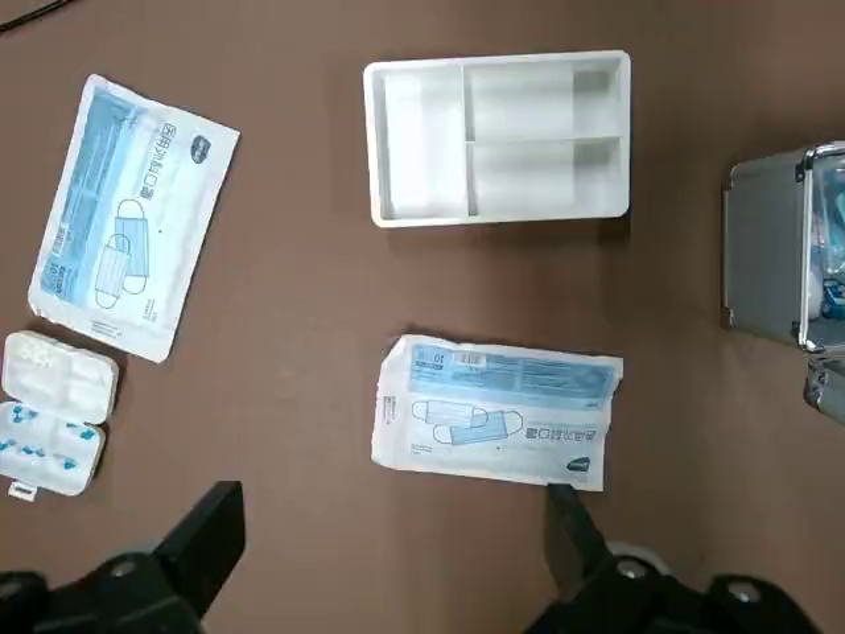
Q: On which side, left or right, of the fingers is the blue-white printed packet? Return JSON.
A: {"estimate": "right"}
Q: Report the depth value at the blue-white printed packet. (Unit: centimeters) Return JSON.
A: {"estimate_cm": 52}
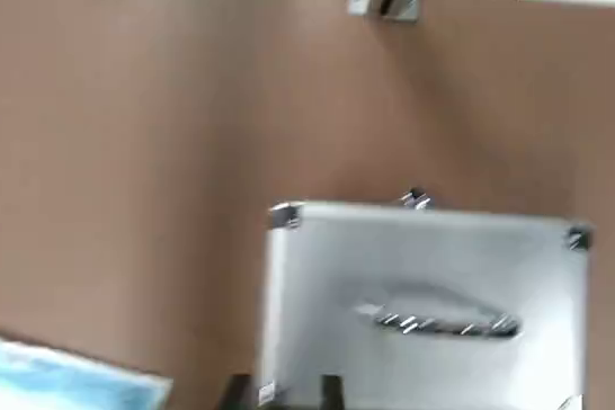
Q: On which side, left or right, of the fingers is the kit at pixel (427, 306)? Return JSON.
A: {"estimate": "right"}
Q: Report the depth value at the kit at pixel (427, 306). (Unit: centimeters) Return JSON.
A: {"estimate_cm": 35}
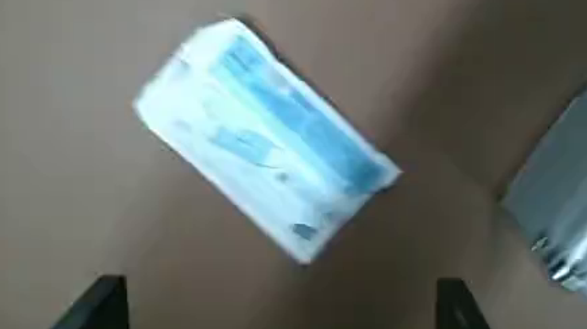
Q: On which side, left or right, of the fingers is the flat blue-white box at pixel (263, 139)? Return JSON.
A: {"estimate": "left"}
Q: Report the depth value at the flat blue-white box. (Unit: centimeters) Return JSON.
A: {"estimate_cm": 52}
